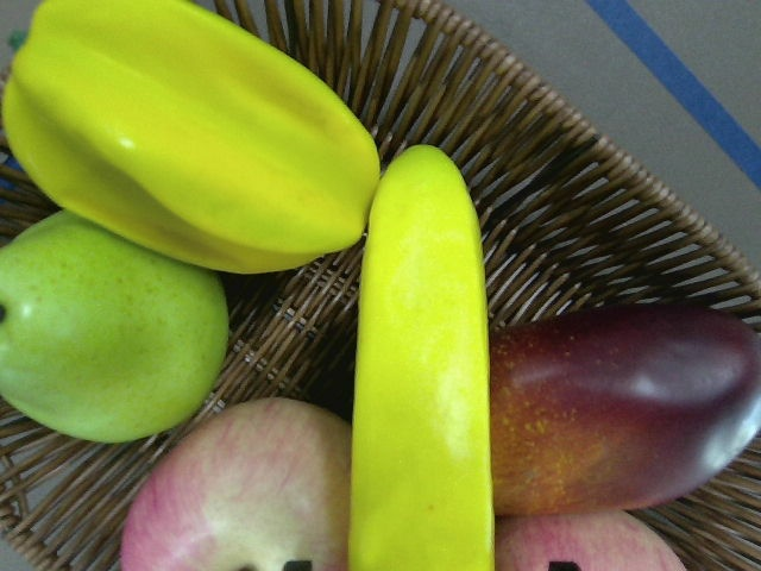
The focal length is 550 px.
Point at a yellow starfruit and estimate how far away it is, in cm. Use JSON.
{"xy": [192, 131], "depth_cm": 13.2}
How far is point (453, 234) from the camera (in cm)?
15.3
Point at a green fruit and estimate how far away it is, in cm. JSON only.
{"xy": [108, 327], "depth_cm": 14.2}
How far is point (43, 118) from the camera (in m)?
0.127
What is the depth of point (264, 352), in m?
0.215
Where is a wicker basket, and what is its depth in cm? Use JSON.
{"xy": [571, 201], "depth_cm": 18.7}
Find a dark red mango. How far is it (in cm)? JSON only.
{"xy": [618, 405], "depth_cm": 15.7}
